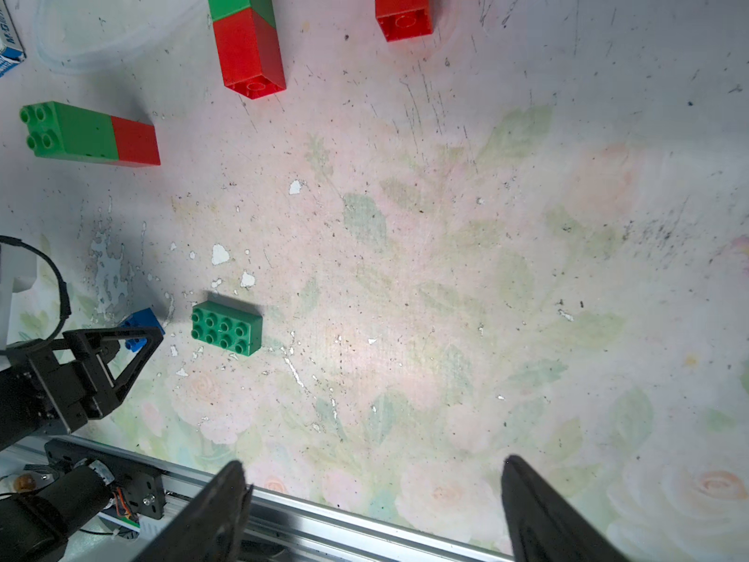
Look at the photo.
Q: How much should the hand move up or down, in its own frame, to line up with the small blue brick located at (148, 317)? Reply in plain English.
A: The TCP, moving up or down in the end effector's frame to center on the small blue brick located at (148, 317), needs to go 86 mm down.
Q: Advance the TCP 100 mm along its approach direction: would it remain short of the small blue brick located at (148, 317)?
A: yes
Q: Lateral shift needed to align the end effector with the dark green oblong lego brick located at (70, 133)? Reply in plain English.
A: Looks like 217 mm left.
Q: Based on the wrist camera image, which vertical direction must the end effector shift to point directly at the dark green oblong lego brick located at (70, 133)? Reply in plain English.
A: Shift up, then it points at the dark green oblong lego brick located at (70, 133).
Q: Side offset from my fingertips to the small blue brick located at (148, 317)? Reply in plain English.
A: That's 235 mm left.
